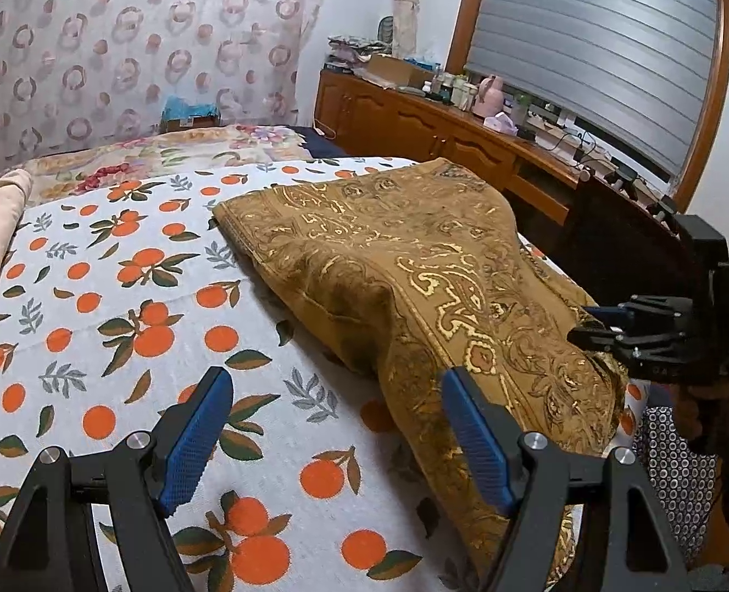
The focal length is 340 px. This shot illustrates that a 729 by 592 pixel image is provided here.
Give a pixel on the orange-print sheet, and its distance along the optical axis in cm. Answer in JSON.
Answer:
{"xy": [124, 314], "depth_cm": 17.3}

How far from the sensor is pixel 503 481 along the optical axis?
0.215ft

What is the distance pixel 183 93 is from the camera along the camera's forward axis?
56.72 inches

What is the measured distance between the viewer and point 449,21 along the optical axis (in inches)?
56.68

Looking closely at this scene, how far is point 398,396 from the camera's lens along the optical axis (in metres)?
0.145

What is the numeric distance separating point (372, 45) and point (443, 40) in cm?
42.2

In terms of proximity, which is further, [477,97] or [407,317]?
[477,97]

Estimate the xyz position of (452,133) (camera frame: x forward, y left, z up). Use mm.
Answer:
(1321, -392, 697)

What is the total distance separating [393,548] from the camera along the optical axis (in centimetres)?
12.3

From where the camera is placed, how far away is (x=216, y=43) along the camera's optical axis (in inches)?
53.10

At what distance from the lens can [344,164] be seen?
0.411m

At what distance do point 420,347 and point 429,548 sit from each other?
3.88 inches

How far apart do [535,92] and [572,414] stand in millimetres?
1759

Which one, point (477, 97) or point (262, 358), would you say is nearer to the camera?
point (262, 358)

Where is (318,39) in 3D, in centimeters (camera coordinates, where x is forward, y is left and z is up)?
(166.9, 24.9, 159.6)

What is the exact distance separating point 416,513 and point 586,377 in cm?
14.4

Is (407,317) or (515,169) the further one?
(515,169)

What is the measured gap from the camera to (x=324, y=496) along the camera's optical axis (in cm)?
13.6
